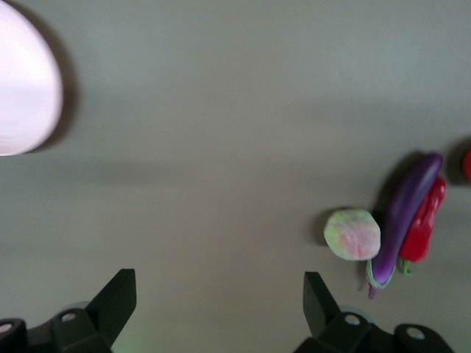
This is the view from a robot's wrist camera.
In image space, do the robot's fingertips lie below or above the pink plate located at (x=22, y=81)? below
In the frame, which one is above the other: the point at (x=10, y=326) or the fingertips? the fingertips
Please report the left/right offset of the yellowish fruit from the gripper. 17.1 cm right
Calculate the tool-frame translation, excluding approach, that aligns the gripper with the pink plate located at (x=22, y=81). 27.3 cm left, 17.3 cm up
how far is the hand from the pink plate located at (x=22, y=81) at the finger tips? 39.2 cm
